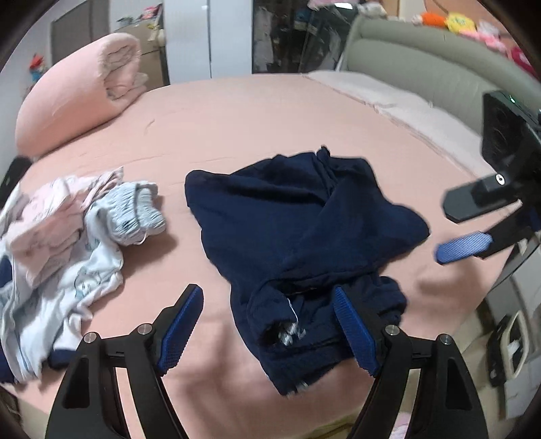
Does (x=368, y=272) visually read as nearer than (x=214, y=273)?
Yes

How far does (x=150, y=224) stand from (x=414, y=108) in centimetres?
92.0

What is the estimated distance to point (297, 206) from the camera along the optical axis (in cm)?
24.2

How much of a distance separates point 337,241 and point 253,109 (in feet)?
1.577

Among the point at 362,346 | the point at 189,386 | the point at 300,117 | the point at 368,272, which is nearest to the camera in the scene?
the point at 362,346

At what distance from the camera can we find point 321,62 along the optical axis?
5.265 feet

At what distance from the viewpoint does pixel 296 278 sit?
14.8 centimetres

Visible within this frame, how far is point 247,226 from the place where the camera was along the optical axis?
0.711 feet

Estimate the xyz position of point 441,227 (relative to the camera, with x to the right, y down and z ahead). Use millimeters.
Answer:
(265, -7, 240)

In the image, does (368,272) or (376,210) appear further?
(376,210)

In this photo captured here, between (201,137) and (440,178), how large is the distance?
531mm

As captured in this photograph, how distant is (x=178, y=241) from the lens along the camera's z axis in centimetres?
21.6

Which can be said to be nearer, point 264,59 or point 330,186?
point 330,186

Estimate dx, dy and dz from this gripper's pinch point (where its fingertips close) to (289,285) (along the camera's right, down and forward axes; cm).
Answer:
(1.5, 0.4, 1.7)

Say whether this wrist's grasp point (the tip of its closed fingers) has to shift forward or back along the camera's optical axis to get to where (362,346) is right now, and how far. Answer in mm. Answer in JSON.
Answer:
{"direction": "back", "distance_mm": 60}

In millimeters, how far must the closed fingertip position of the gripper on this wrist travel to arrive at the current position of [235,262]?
64

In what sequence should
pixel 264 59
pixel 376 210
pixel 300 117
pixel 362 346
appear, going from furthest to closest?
pixel 264 59, pixel 300 117, pixel 376 210, pixel 362 346

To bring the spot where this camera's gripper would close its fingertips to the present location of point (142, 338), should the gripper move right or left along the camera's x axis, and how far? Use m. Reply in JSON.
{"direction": "left", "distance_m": 0.049}

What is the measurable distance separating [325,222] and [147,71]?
2.122m

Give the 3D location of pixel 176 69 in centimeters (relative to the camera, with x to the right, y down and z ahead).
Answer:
(-81.8, -145.0, 131.3)

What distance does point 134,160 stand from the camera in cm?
34.0

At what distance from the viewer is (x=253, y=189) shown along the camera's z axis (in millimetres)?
247

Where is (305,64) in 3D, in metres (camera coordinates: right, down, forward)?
(0.374, -1.698, 1.596)

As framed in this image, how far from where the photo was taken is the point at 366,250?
0.623 ft

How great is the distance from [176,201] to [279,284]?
191mm

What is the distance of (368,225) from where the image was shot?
0.708ft

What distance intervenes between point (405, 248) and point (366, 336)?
18.0cm
